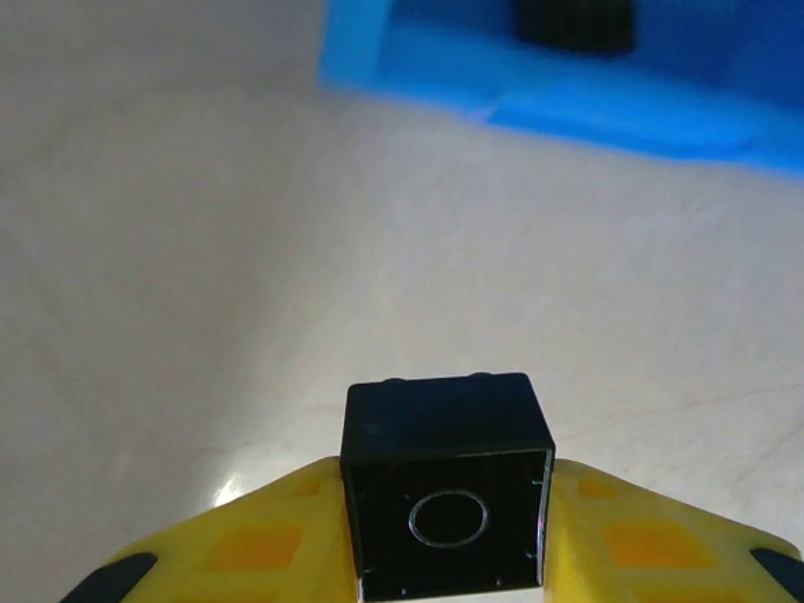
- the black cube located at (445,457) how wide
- 2.9 cm
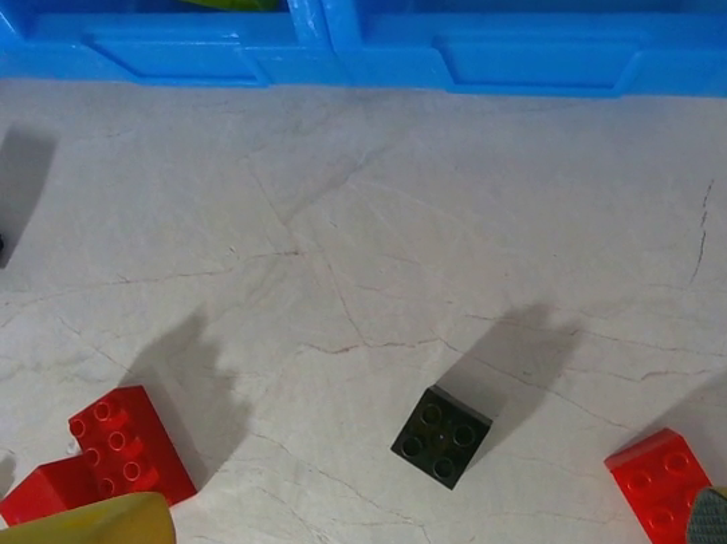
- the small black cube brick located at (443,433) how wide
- 3.1 cm
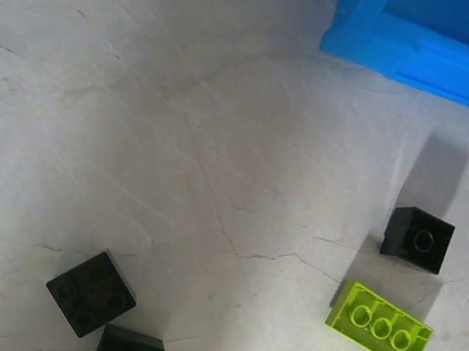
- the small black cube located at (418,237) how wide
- 3.7 cm
